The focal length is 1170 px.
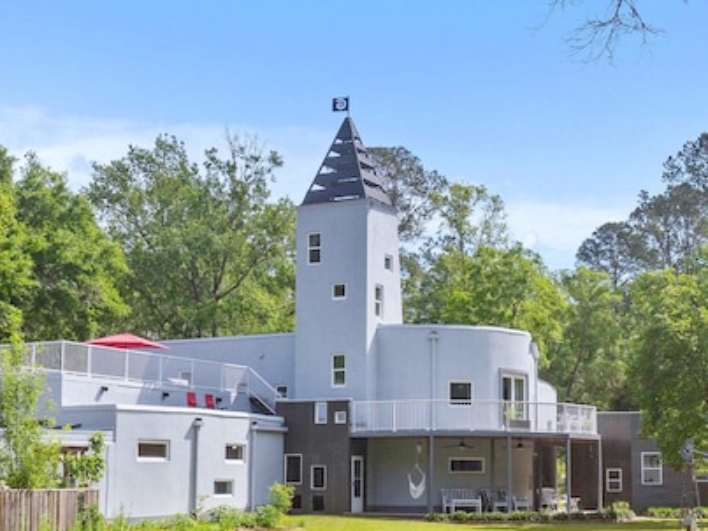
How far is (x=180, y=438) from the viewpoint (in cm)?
2944

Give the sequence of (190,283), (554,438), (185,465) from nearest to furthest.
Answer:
(185,465), (554,438), (190,283)

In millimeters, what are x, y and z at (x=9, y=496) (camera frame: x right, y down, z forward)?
(-5700, 3828, 19055)

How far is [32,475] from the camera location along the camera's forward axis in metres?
20.5

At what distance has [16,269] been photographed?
37.6 metres

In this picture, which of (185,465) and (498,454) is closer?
(185,465)

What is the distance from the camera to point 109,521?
25.7 metres

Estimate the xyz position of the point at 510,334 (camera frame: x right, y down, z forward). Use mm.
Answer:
(4971, 2212, 37561)

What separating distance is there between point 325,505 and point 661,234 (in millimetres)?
40126

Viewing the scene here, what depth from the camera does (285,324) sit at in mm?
52099

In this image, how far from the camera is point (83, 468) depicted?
2246 cm

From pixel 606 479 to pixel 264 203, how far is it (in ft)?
65.1

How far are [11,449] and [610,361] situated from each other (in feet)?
125

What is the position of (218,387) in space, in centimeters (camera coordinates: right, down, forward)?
(-415, 375, 3564)

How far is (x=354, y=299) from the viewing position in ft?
121

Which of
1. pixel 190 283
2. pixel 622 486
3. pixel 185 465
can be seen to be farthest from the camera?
pixel 190 283

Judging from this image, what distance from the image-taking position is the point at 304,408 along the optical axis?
35.7 meters

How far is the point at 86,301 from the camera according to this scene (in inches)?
1614

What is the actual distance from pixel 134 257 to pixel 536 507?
2162 cm

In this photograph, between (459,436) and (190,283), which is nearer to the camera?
(459,436)

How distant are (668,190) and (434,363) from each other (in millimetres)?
35596

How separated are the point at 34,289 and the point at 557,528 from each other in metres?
19.9

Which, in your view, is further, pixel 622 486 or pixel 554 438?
pixel 622 486
